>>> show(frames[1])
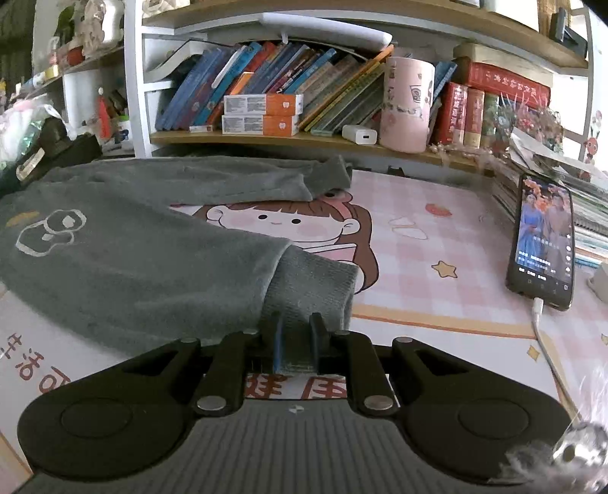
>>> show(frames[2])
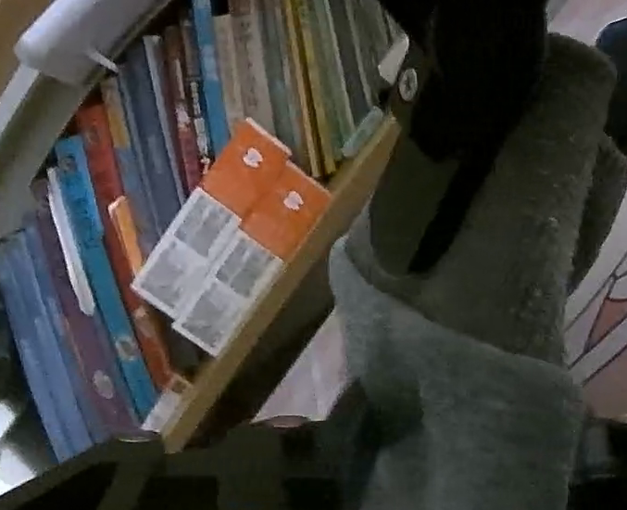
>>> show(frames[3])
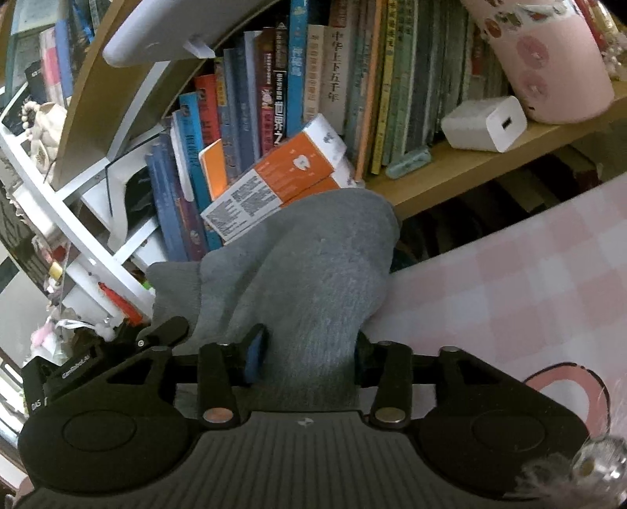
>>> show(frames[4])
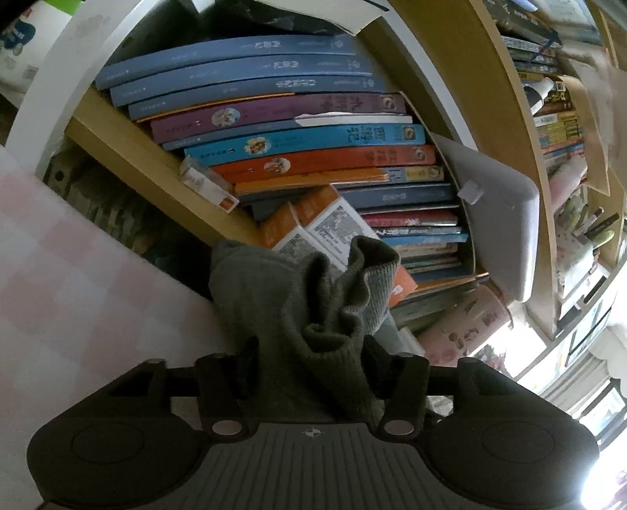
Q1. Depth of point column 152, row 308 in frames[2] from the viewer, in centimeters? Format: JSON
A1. {"answer_cm": 52.7}

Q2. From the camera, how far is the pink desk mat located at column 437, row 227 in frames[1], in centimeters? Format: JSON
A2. {"answer_cm": 28.8}

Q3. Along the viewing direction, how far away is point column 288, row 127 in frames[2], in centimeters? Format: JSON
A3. {"answer_cm": 51.4}

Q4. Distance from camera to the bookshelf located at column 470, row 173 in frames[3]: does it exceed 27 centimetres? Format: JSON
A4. {"answer": false}

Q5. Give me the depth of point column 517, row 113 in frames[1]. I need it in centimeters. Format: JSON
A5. {"answer_cm": 34.6}

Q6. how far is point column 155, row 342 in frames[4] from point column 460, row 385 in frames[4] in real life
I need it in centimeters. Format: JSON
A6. {"answer_cm": 14.2}

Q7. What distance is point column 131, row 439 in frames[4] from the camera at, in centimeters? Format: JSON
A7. {"answer_cm": 4.9}

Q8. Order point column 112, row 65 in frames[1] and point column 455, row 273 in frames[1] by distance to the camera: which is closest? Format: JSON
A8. {"answer": "point column 455, row 273 in frames[1]"}

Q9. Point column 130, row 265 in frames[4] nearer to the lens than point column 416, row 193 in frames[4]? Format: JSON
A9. {"answer": true}

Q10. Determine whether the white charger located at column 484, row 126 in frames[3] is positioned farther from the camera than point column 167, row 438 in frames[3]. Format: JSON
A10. {"answer": true}

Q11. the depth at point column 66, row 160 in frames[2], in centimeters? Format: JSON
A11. {"answer_cm": 51.1}

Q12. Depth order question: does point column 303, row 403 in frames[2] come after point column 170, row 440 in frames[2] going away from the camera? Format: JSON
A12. {"answer": false}

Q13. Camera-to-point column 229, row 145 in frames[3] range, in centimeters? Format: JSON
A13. {"answer_cm": 28.1}

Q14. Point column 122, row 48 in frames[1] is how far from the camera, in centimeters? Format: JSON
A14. {"answer_cm": 47.2}

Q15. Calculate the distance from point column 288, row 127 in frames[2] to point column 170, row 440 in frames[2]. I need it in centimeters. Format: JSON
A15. {"answer_cm": 24.6}

